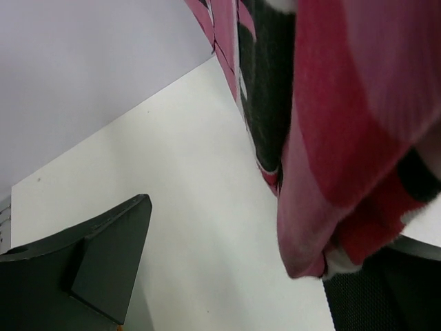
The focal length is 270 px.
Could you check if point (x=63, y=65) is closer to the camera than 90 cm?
Yes
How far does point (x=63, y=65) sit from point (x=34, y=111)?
9.7 cm
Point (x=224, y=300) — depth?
30.2 cm
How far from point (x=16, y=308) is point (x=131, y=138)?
44.8 cm
